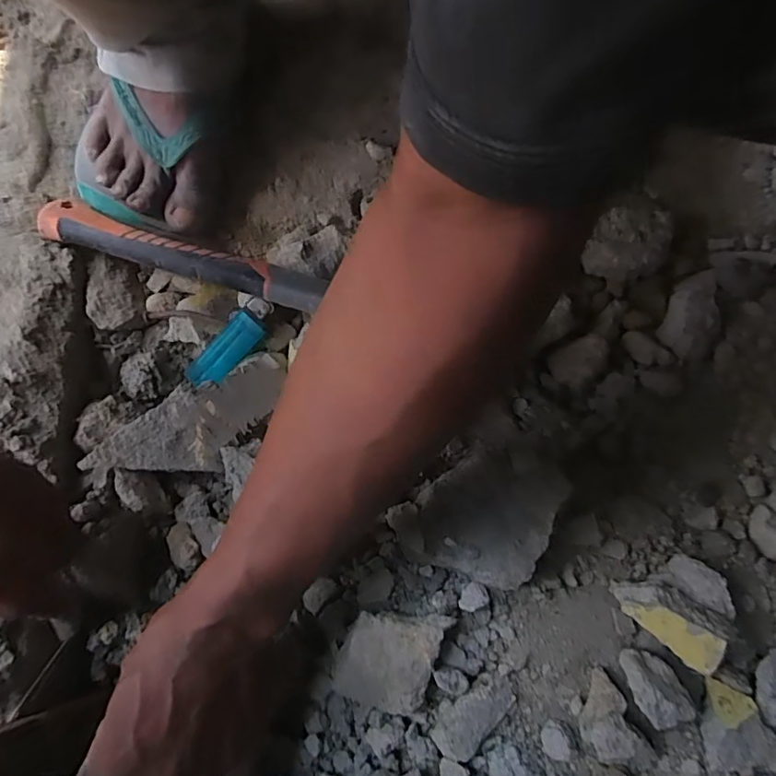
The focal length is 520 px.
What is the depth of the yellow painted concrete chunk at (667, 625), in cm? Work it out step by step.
Edges: (613, 584), (725, 654)
Real size ≈ 7.8 cm
Apparent size = √((725 - 613)² + (654 - 584)²) = 132 px
Depth = focal length · real size / apparent size = 520 · 7.8 / 132 = 30.7 cm
